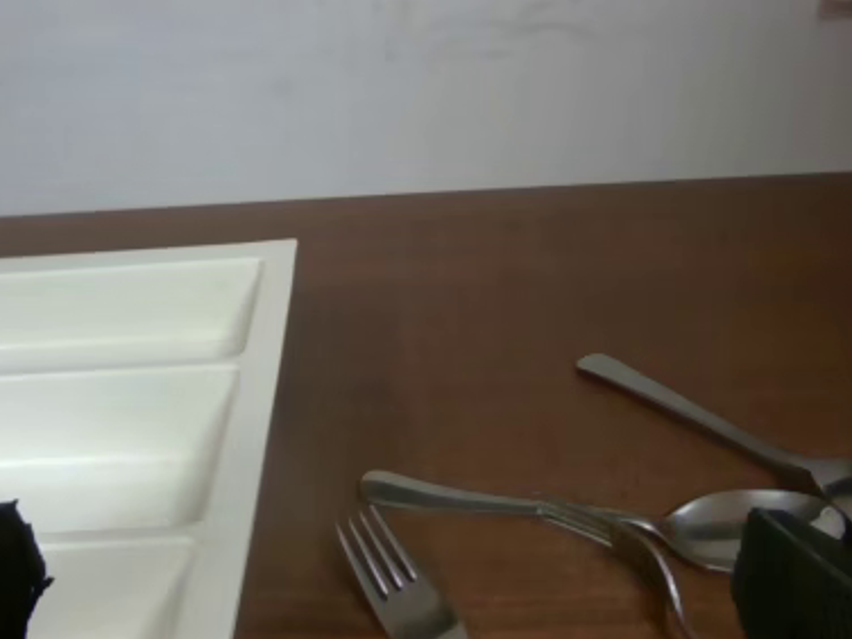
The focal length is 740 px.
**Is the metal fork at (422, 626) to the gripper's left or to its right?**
right

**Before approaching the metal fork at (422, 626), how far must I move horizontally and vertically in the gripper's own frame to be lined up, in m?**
0.016 metres right; 0.161 metres down

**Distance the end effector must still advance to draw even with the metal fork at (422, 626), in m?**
0.121 metres

